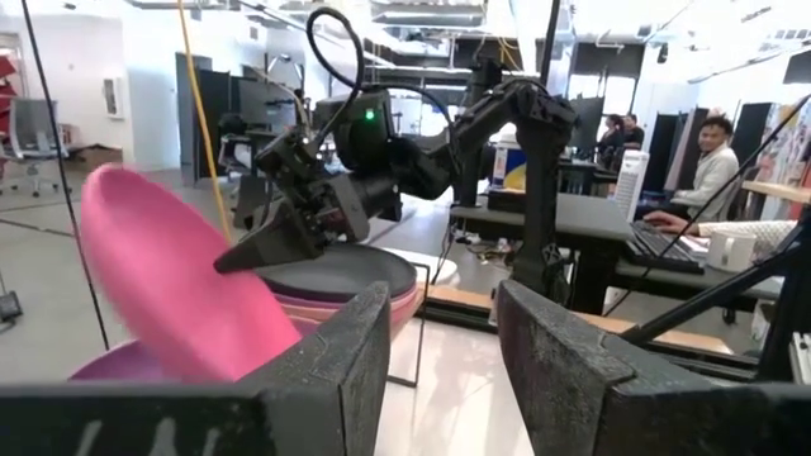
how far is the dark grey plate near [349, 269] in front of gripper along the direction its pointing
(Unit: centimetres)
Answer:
Roughly 34.8 centimetres ahead of the tips.
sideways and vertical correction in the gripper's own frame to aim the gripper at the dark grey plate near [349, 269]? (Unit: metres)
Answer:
The gripper should go 0.083 metres to the left and 0.154 metres down.
